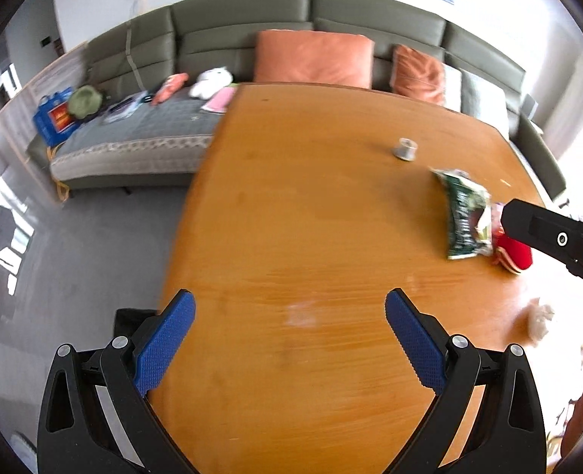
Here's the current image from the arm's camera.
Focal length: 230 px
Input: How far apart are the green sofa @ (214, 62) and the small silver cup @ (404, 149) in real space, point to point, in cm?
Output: 113.5
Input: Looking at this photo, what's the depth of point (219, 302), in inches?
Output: 8.6
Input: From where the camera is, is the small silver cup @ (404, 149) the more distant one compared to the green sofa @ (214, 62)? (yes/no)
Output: no
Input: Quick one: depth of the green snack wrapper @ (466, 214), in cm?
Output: 23.6
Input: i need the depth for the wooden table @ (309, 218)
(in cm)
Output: 27.1
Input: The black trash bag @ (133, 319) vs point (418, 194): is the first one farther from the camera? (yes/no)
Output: yes
